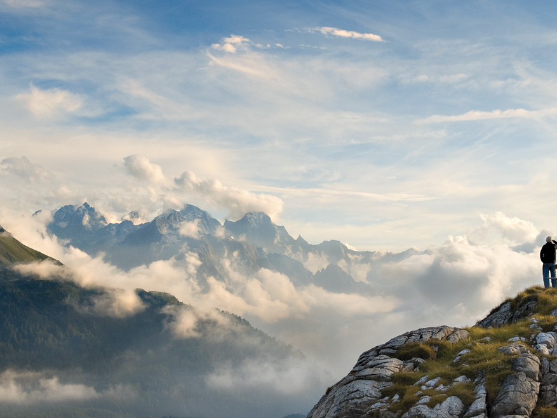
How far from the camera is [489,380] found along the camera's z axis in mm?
35165

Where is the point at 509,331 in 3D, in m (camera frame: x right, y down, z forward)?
(18.65, 10.07, 43.19)

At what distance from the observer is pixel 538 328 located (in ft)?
138

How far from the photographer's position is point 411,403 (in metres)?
34.6

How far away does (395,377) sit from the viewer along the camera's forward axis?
38.9 m

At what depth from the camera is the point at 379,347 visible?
4438cm

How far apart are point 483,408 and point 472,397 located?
101 centimetres

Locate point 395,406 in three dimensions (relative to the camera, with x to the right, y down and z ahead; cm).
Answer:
(775, 1327, 3474)

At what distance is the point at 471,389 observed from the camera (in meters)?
35.0

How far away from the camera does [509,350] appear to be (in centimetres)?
3829

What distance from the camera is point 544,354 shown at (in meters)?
37.6

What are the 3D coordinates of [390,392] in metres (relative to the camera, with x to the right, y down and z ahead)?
(7.88, 13.15, 37.17)

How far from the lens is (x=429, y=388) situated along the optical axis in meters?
36.2
